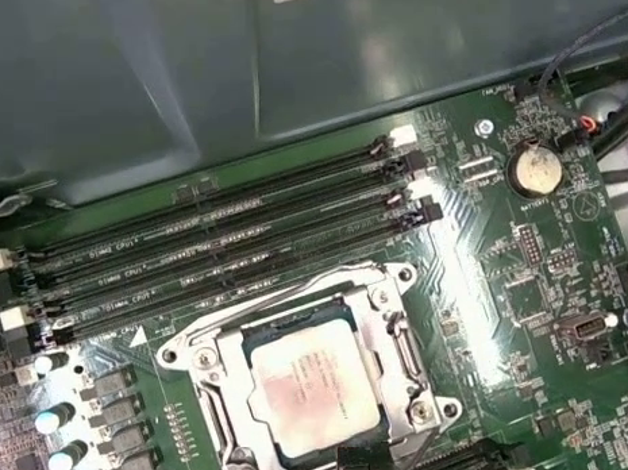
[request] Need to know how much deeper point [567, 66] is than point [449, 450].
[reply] 1.2 inches.
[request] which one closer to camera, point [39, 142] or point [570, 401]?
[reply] Point [39, 142].
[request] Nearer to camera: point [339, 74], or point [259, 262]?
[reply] Point [339, 74].
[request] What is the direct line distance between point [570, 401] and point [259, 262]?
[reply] 5.4 inches.
